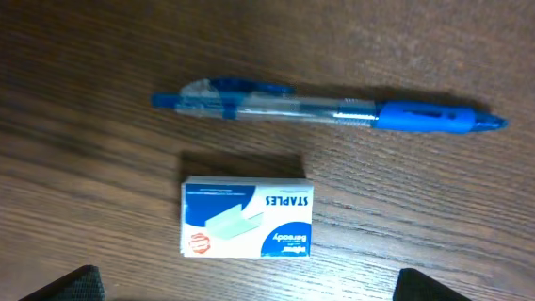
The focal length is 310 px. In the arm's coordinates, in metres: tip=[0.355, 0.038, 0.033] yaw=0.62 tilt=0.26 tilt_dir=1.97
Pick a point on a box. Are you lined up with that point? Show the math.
Box: pixel (245, 213)
Going straight down, the gripper lands at: (245, 242)
Gap right in the image ≈ 0.000 m
Gap up in the image ≈ 0.012 m
Image right, in the arm's axes = (cos(yaw), sin(yaw)) = (cos(0.62), sin(0.62)) = (0.814, 0.581)
Image up, in the arm's axes = (-sin(yaw), cos(yaw)) = (-0.581, 0.814)
Move = gap right · image right + gap up · image up = 0.000 · (0.814, 0.581) + 0.012 · (-0.581, 0.814) = (-0.007, 0.010) m
Target = tip + move = (0.355, 0.038) + (-0.007, 0.010) = (0.348, 0.048) m
Distance to move = √((-0.007)² + 0.010²) = 0.012 m
Lined up (within 0.02 m)? 0.012 < 0.02, so yes
